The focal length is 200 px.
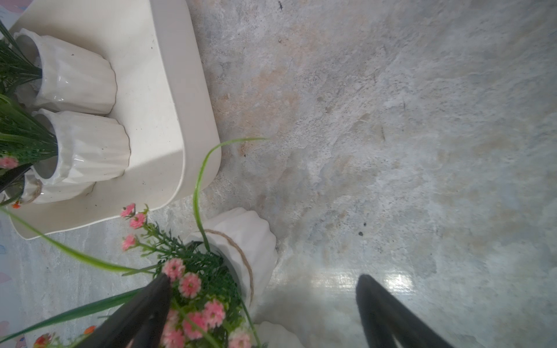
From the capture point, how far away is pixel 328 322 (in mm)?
219

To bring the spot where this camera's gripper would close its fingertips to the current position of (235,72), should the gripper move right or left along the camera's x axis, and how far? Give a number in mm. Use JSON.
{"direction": "left", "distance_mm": 37}

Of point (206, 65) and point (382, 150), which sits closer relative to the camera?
point (382, 150)

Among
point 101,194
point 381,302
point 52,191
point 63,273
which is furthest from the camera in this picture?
point 63,273

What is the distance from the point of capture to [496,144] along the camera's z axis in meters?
0.159

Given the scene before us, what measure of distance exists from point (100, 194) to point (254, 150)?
0.948 feet

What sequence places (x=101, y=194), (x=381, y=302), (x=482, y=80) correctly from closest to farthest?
(x=381, y=302) → (x=482, y=80) → (x=101, y=194)

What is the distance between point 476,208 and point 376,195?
0.076m

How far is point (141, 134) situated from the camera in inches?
11.33

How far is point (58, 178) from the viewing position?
241 mm

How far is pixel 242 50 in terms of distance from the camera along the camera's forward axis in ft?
0.744

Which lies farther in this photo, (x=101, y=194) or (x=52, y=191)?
(x=101, y=194)

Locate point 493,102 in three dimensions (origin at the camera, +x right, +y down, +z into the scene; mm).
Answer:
(183, -54, 158)

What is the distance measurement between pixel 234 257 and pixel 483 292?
218 millimetres

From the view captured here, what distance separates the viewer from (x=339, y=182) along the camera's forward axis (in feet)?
0.666

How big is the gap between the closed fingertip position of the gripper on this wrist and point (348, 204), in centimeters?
13.7

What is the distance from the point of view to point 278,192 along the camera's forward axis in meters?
0.227

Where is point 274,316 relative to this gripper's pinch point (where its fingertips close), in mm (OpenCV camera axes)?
(8, 114, 146)

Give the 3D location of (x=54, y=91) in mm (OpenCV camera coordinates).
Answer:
(-256, -93, 235)

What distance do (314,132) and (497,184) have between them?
0.156 m

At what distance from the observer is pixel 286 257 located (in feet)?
0.756

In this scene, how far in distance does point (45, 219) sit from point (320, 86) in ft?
1.453

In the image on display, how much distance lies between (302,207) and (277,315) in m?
0.131

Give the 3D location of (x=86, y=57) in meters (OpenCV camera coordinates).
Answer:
(-0.241, -0.145, 0.261)

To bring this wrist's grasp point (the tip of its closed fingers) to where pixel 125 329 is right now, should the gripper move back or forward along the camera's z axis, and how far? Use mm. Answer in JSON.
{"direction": "back", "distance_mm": 33}

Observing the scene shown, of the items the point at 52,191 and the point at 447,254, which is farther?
the point at 52,191

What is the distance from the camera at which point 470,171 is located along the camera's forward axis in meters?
0.166
